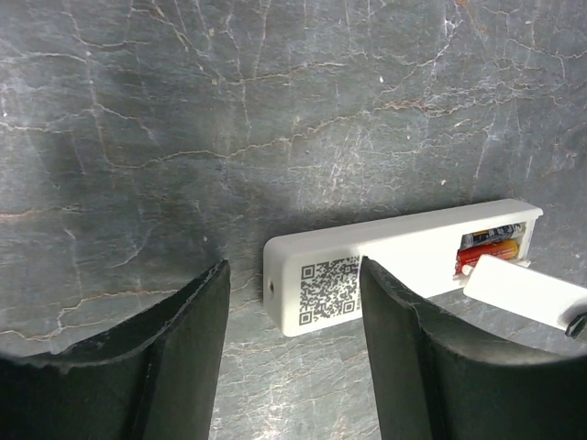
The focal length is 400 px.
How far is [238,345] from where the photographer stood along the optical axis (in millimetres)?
167

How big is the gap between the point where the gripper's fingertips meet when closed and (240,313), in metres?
0.031

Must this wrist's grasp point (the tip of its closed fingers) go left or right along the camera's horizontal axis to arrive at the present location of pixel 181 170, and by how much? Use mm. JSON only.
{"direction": "left", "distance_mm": 38}

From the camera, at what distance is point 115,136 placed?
0.395ft

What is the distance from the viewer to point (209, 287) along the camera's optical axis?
11.5 cm

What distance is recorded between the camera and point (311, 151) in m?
0.152

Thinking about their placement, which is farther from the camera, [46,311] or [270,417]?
[270,417]

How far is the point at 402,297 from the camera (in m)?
0.105

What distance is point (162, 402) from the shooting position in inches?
2.95

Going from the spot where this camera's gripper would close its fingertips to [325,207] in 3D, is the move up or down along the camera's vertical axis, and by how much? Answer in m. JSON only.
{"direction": "up", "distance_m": 0.025}

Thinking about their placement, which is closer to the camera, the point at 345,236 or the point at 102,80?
the point at 102,80

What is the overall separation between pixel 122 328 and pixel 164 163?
60 mm

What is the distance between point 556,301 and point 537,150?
90mm

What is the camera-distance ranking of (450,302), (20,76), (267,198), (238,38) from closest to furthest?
(20,76) < (238,38) < (267,198) < (450,302)

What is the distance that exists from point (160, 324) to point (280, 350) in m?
0.100

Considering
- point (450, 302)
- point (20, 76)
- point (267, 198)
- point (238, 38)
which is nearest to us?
point (20, 76)

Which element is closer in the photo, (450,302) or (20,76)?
(20,76)

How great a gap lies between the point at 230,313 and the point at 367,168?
0.083 metres

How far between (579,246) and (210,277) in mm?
271

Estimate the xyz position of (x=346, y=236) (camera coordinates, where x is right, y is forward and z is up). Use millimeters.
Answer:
(21, 155, -7)

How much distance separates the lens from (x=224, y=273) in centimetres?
13.5

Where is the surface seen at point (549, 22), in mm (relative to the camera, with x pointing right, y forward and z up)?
(125, 188, 96)

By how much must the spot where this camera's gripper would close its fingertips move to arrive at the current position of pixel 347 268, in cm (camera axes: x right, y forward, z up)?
(2.0, 0.2, 0.1)

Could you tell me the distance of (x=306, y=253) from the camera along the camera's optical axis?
14.1 cm

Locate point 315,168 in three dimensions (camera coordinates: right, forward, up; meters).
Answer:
(0.009, 0.156, 0.020)

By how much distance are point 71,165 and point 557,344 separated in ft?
1.157

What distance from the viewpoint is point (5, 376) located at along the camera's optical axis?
4.0 cm
